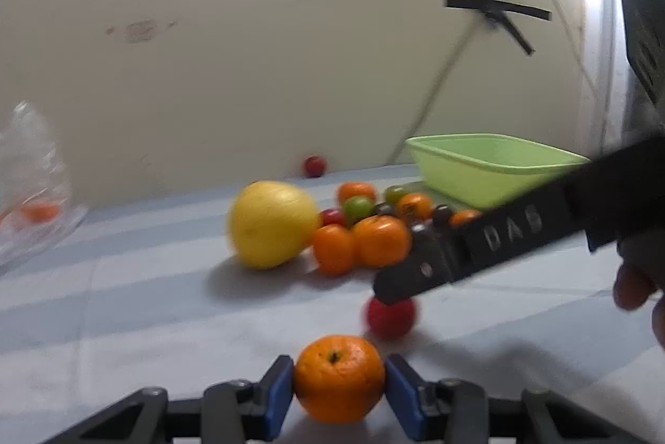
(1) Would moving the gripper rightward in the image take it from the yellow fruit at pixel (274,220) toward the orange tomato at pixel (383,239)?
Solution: Yes
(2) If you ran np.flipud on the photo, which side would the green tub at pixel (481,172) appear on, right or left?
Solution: Right
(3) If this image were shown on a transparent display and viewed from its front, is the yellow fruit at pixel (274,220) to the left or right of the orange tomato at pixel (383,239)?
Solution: Left
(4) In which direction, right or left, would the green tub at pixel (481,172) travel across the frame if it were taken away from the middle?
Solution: Right
